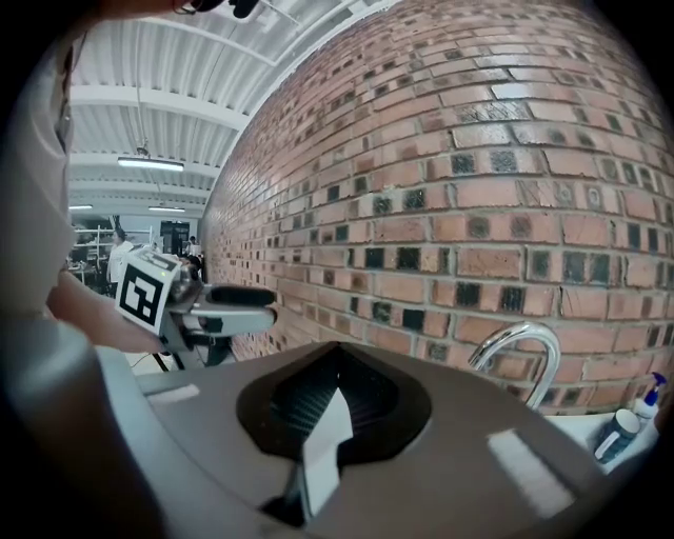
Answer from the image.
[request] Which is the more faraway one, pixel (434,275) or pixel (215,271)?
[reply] pixel (215,271)
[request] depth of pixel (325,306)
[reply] 47 cm
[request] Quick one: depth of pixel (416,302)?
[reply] 30 cm
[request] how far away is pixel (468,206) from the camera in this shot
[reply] 23 cm
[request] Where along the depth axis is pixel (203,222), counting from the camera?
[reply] 374 cm
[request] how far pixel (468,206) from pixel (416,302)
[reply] 21 cm
